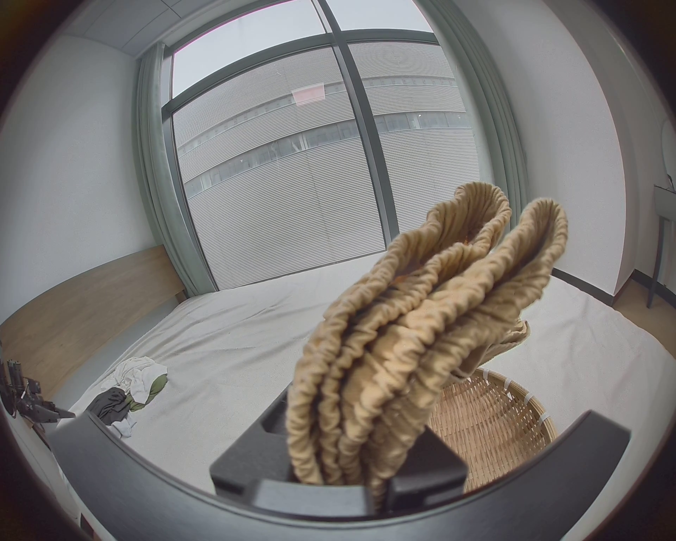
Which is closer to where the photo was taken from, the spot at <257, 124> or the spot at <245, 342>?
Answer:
the spot at <245, 342>
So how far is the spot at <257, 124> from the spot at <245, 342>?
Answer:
about 133.2 cm
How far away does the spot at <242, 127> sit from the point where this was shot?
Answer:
about 97.5 cm
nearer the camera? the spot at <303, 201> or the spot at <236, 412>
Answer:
the spot at <236, 412>
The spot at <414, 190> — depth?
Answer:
about 101.7 cm
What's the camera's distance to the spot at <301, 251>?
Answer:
about 123.5 cm
